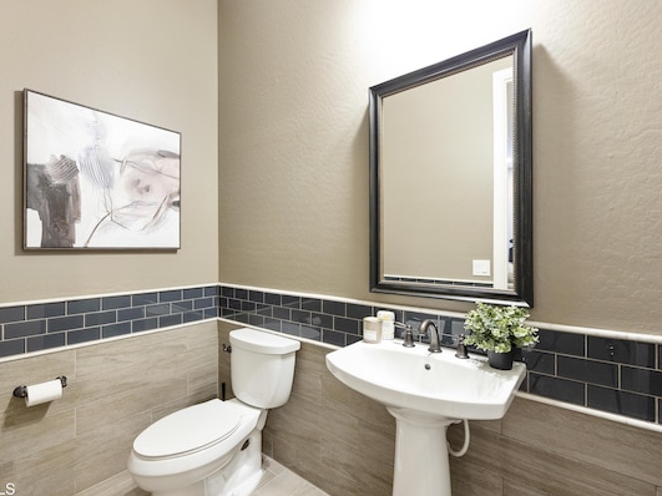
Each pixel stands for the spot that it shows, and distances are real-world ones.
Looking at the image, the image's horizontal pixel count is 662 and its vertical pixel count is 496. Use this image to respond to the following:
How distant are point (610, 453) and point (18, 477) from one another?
2250 mm

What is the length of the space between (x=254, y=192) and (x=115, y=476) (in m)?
1.69

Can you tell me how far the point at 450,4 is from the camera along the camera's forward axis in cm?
123

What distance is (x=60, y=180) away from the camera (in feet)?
4.84

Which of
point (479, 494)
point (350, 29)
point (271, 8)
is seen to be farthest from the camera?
point (271, 8)

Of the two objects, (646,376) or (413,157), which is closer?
(646,376)

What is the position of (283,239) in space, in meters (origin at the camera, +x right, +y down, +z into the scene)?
(-0.27, -0.05, 1.79)

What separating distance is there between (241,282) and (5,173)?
1.20 meters

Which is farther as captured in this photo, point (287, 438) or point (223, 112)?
point (223, 112)

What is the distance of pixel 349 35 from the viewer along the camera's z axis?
5.00ft

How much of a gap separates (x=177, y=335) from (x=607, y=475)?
2.01 meters

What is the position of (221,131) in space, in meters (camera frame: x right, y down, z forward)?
(-0.74, -0.78, 2.13)

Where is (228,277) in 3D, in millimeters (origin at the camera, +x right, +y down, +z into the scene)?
(-677, 191, 2101)

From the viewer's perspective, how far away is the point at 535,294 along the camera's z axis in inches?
42.5

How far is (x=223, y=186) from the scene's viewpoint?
2121mm

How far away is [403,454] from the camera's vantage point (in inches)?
43.1

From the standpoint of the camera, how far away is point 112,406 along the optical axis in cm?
166

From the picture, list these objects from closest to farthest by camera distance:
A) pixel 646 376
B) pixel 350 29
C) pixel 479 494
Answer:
pixel 646 376, pixel 479 494, pixel 350 29

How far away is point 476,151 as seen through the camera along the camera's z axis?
47.1 inches

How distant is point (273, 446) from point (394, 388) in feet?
4.21

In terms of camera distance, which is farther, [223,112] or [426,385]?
[223,112]

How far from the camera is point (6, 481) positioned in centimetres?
134

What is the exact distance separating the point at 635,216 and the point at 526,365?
545 mm
